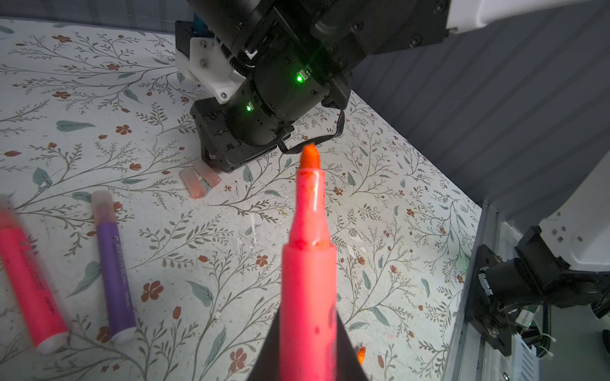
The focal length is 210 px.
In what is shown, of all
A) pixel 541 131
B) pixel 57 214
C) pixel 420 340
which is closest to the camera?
pixel 57 214

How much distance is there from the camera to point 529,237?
0.313 metres

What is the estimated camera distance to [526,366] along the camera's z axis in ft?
1.028

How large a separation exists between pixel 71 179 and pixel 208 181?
0.127 metres

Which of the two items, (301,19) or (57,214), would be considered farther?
(57,214)

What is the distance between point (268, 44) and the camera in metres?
0.159

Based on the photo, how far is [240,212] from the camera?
0.897 feet

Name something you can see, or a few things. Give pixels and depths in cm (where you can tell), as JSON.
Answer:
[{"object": "purple pen", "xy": [114, 264], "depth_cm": 18.0}, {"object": "coral pink pen", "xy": [309, 264]}]

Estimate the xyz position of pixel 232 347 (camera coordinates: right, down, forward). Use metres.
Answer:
(-0.066, 0.132, 0.192)

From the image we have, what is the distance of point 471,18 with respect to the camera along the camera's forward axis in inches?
5.00

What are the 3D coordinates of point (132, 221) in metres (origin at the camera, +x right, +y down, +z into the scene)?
(-0.176, 0.029, 0.218)

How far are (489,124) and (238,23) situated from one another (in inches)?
25.06

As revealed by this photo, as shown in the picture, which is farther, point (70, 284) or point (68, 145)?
point (68, 145)

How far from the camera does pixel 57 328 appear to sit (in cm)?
14.8

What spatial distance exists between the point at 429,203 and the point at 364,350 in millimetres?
343

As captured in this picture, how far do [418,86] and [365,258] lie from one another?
52.7cm

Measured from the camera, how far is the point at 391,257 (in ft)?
1.096

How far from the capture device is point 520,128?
0.499m
